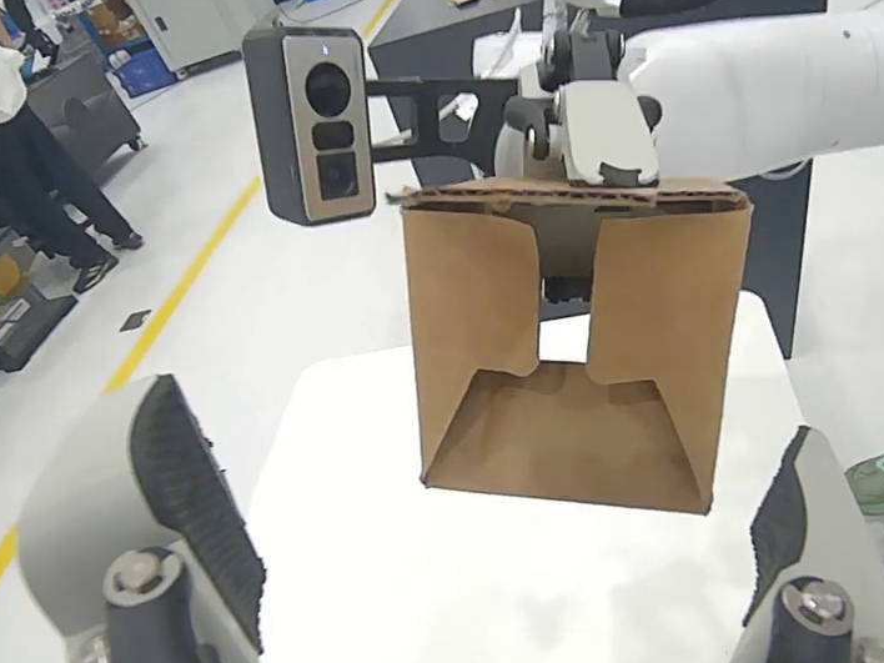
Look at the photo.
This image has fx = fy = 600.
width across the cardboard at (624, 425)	8 centimeters
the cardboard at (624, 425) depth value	16 centimeters
